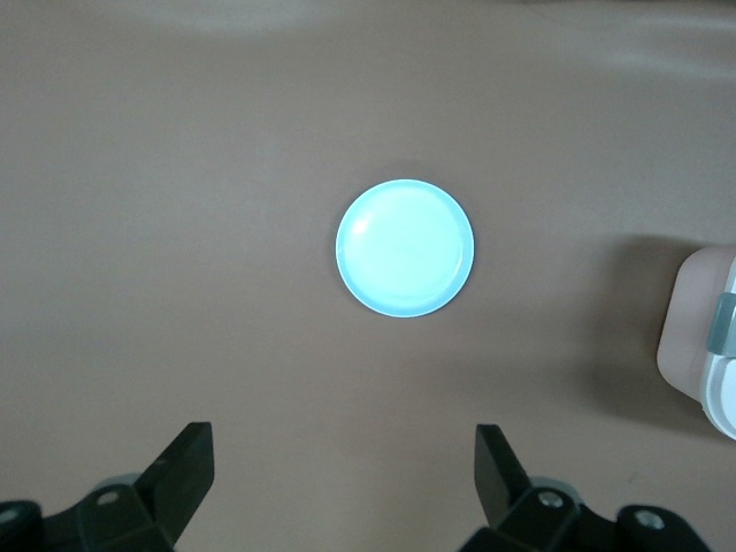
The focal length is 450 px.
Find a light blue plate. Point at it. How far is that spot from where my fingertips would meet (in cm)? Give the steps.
Where the fingertips would meet: at (343, 449), depth: about 16.4 cm
Light blue plate: at (405, 235), depth: about 61.2 cm
Forward = object depth - fingertip depth = 61.2 - 16.4 = 44.8 cm
Right of the fingertips: about 5.6 cm
Down from the fingertips: about -12.5 cm
Straight-line distance = sqrt(forward^2 + right^2 + down^2) = sqrt(44.8^2 + 5.6^2 + (-12.5)^2) = 46.8 cm
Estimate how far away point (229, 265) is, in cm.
63.7
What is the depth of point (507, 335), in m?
0.620
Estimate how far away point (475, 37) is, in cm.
59.6
